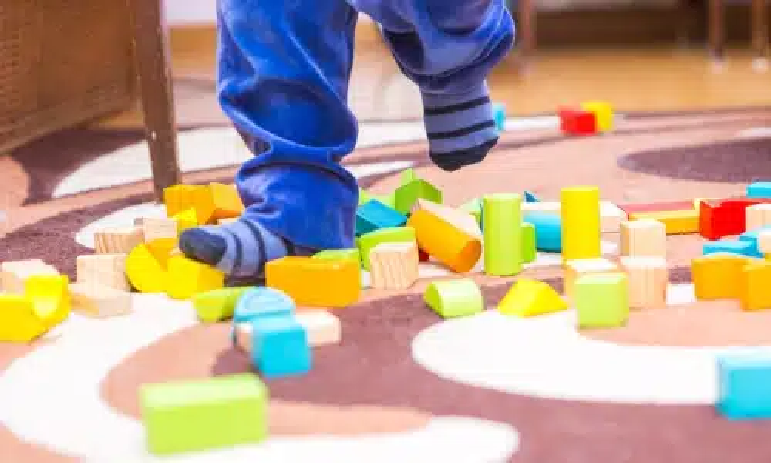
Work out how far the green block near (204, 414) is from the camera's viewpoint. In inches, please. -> 34.8 inches
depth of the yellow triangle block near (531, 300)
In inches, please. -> 42.3 inches
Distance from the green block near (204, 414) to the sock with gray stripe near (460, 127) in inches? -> 17.9 inches
